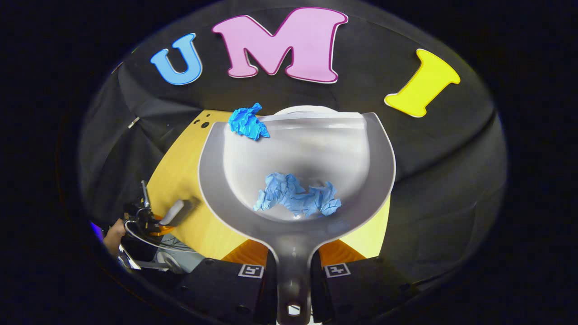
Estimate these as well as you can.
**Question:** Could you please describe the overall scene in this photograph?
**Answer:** A fisheye view shows a grey dustpan above a yellowish surface, with two crumpled pieces of blue material at the pan. Behind it, a blue U, a pink M and a yellow I stand out against dark fabric. Part of a hand and some equipment are visible at the lower left.

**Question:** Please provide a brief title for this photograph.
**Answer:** Dustpan Beneath Colourful Letters

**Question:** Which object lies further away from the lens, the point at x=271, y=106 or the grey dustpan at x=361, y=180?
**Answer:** The point at x=271, y=106.

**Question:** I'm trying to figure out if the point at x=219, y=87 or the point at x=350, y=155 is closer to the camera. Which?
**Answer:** The point at x=350, y=155.

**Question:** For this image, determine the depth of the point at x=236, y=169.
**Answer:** Approx. 15.8 centimetres.

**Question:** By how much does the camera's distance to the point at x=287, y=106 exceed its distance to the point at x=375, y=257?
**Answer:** Approx. 39.7 centimetres.

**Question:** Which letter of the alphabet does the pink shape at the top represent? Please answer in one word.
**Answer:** M

